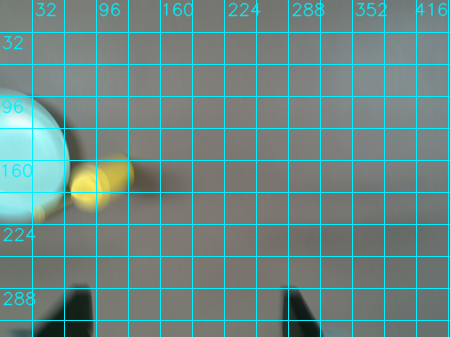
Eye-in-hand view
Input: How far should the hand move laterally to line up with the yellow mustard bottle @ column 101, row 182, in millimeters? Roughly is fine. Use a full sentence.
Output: The lateral offset of the yellow mustard bottle @ column 101, row 182 from the gripper fingertips is 117 mm left.
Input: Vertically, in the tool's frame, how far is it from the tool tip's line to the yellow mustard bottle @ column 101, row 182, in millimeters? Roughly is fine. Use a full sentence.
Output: In the tool frame, the up-or-down offset from the tool line to the yellow mustard bottle @ column 101, row 182 is 30 mm up.
